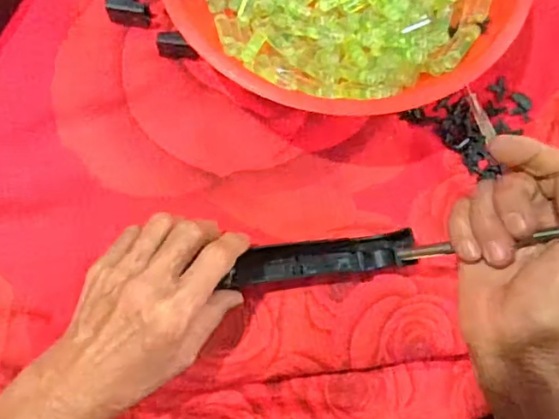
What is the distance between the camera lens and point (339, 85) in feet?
1.21

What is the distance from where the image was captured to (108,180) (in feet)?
1.25

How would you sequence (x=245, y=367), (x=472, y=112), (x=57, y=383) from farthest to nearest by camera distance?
(x=472, y=112), (x=245, y=367), (x=57, y=383)

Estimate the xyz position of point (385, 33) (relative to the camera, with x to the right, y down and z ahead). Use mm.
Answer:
(74, -123, 374)

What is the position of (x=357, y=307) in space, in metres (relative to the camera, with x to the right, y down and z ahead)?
(0.053, 0.065, 0.381)

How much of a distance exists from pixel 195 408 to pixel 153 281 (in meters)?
0.12

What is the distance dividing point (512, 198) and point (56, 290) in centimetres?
28.5

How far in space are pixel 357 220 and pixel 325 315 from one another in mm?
69

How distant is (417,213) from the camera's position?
395 millimetres

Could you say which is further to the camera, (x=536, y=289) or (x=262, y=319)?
(x=262, y=319)

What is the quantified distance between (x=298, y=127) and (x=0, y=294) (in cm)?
22.7

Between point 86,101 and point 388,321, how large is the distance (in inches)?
10.28

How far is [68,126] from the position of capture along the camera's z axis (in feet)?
1.27

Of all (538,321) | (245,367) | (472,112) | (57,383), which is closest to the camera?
(538,321)

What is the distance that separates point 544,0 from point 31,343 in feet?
1.48

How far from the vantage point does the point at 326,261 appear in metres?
0.38

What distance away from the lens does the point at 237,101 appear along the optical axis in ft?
1.28

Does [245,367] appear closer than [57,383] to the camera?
No

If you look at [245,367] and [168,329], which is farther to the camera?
[245,367]

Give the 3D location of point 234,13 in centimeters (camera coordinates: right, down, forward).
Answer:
(-3.3, -14.3, 38.9)

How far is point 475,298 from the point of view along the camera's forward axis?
298 millimetres

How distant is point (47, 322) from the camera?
1.191ft

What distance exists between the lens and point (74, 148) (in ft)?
1.26
